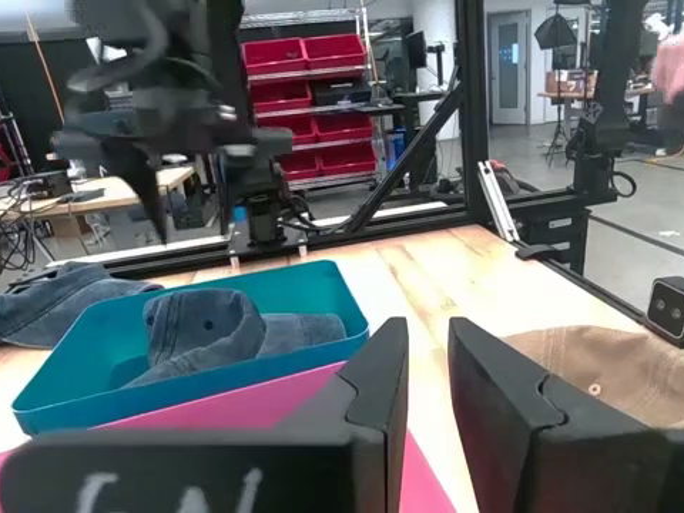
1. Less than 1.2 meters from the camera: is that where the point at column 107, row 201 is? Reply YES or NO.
NO
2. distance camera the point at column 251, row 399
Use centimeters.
Roughly 32.0 centimeters.
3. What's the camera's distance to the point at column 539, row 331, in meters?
Approximately 0.351 meters.
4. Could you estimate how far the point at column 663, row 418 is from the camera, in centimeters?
27.7 centimeters from the camera.
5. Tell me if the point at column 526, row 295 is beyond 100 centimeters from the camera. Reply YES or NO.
NO
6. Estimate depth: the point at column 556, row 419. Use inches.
Maybe 2.3 inches.
